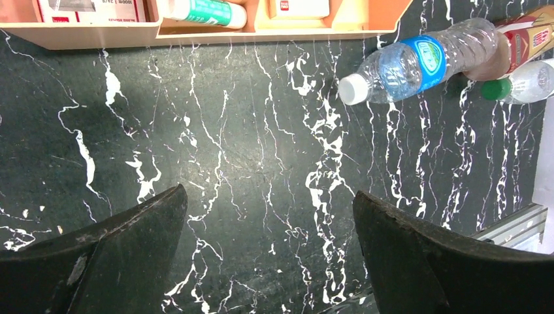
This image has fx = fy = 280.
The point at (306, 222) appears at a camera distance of 360 millimeters.
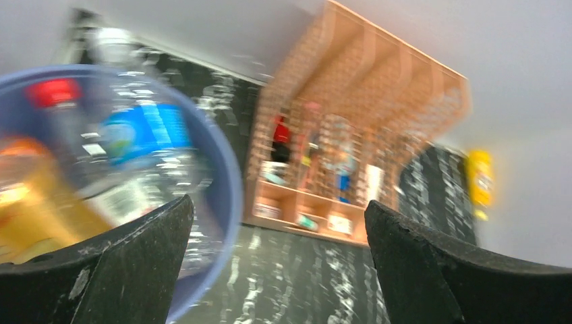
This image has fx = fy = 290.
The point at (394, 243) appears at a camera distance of 106 millimeters.
